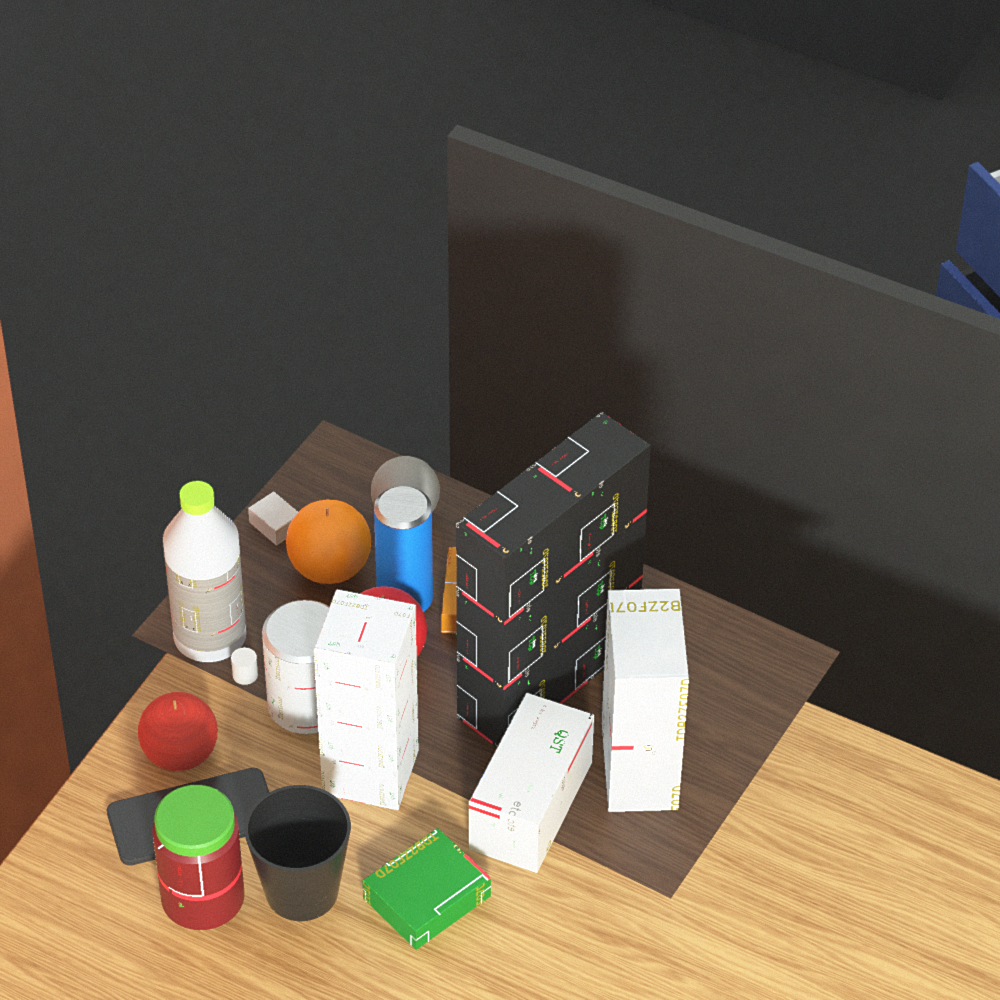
the cup at (299, 849) distance from viewpoint (m): 2.78
depth order the spot at pixel (529, 296) vs the spot at pixel (11, 978) - farther: spot at pixel (529, 296)
the box at (367, 698) depth (from camera) (m): 2.72
estimated 3D distance, the cup at (299, 849) to the box at (367, 698) (m): 0.16
the spot at pixel (295, 653) camera distance (m): 2.81
range to the can at (293, 664) (m): 2.81
the spot at pixel (369, 787) depth estimate (m): 2.81
